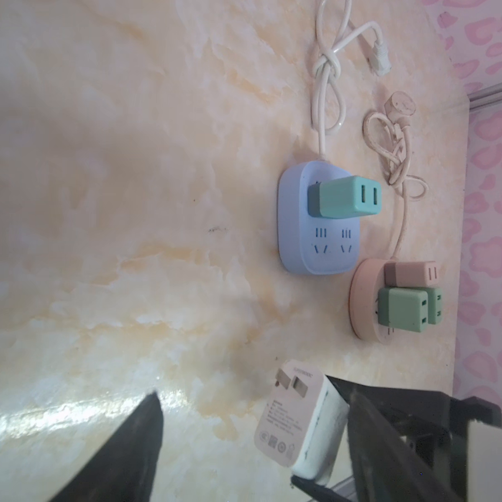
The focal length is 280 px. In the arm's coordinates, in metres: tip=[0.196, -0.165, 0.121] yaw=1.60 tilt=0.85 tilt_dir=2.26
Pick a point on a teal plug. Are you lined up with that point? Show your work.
Teal plug: at (345, 197)
Going straight down, the gripper lands at: (135, 337)
Error right in the picture ≈ 0.131 m
Error up in the picture ≈ 0.089 m
Picture right, in the arm's axes = (cos(yaw), sin(yaw)) = (cos(1.60), sin(1.60)) = (-0.029, 1.000)
Picture up, in the arm's axes = (-sin(yaw), cos(yaw)) = (-1.000, -0.029)
Move = error right · picture right + error up · picture up = 0.131 · (-0.029, 1.000) + 0.089 · (-1.000, -0.029) = (-0.093, 0.128) m
New position = tip + move = (0.196, -0.165) + (-0.093, 0.128) = (0.103, -0.037) m
Length of the move = √((-0.093)² + 0.128²) = 0.158 m
Lined up (within 0.02 m)? 0.158 ≥ 0.02, so no
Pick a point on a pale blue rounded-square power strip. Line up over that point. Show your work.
Pale blue rounded-square power strip: at (317, 243)
Going straight down, the gripper lands at: (135, 337)
Error right in the picture ≈ 0.148 m
Error up in the picture ≈ 0.059 m
Picture right, in the arm's axes = (cos(yaw), sin(yaw)) = (cos(1.60), sin(1.60)) = (-0.029, 1.000)
Picture up, in the arm's axes = (-sin(yaw), cos(yaw)) = (-1.000, -0.029)
Move = error right · picture right + error up · picture up = 0.148 · (-0.029, 1.000) + 0.059 · (-1.000, -0.029) = (-0.063, 0.146) m
New position = tip + move = (0.196, -0.165) + (-0.063, 0.146) = (0.133, -0.019) m
Length of the move = √((-0.063)² + 0.146²) = 0.159 m
Lined up before the move (within 0.02 m)? 0.159 ≥ 0.02, so no
